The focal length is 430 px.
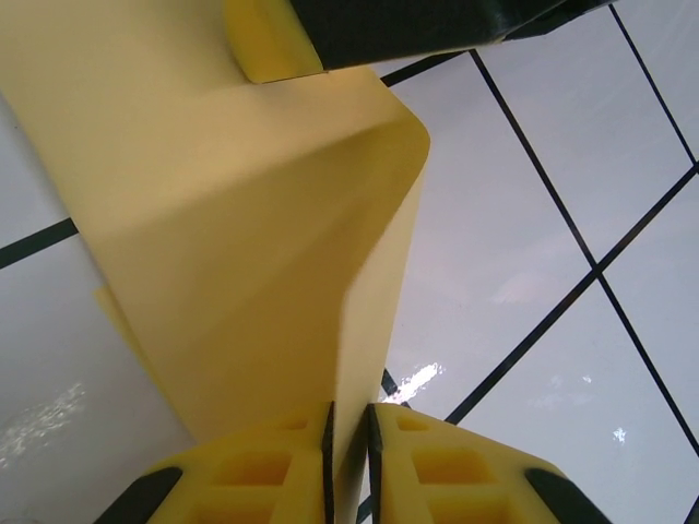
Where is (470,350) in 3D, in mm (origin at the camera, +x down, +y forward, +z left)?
(28, 138, -39)

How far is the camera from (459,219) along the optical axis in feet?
0.476

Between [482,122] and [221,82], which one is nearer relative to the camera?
[221,82]

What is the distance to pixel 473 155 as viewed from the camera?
0.153 metres

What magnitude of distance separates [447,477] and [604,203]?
0.502 feet

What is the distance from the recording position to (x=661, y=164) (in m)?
0.200

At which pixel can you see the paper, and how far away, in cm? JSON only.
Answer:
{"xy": [241, 241], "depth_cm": 11.2}

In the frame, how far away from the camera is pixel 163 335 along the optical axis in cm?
10.1

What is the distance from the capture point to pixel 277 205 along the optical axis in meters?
0.117

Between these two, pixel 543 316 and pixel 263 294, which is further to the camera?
pixel 543 316

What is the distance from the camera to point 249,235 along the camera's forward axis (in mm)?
113

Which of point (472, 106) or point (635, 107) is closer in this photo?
point (472, 106)

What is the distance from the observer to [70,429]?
92 mm

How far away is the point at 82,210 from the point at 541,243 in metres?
0.146

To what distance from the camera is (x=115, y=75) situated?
0.348 feet

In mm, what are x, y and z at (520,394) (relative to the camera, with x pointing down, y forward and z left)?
(43, 143, -58)

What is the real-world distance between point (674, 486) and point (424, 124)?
169mm

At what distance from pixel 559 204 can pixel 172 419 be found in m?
0.152
